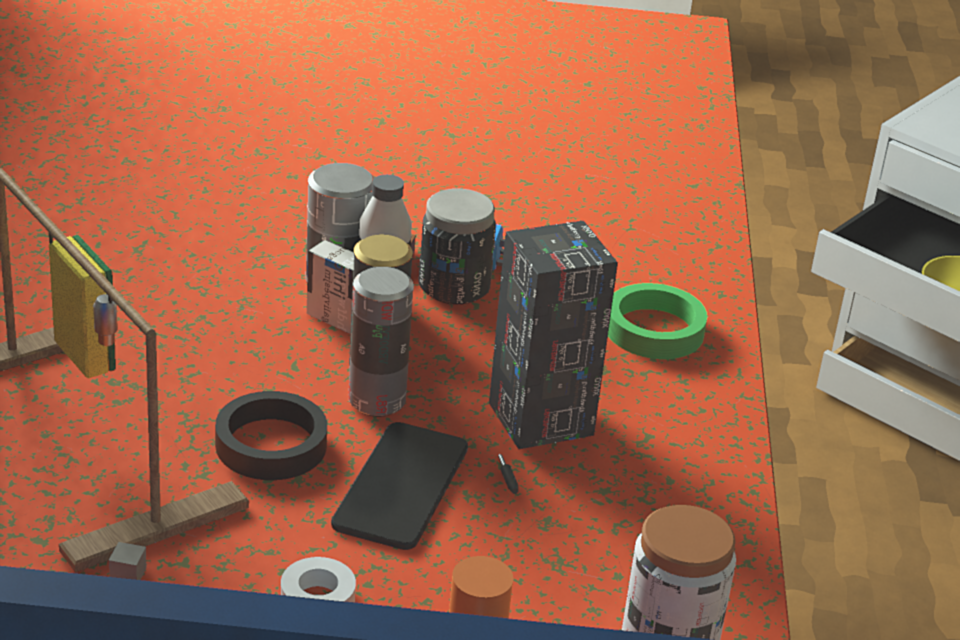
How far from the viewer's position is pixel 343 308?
180.6 centimetres

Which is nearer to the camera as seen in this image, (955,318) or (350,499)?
(350,499)

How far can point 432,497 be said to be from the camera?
1609 mm

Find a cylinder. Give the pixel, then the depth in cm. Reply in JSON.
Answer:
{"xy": [481, 587], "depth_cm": 143.7}

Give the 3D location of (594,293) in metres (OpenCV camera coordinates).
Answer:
(0.099, -0.023, 1.616)

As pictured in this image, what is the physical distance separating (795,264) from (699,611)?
94.25 inches

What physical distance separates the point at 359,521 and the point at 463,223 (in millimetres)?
369

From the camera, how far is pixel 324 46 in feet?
7.661

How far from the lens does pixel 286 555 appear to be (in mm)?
1545

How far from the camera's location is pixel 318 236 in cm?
183.1

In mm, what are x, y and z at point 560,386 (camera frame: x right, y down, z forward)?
(71, 59, 1662)

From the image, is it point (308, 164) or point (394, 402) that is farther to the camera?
point (308, 164)

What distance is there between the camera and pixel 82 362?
5.199 feet

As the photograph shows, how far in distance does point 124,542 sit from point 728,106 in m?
1.059

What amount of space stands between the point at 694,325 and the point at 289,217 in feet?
1.495

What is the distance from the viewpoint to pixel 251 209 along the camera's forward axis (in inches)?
78.62

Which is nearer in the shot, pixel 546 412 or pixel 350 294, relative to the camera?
pixel 546 412

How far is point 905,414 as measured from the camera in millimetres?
3249
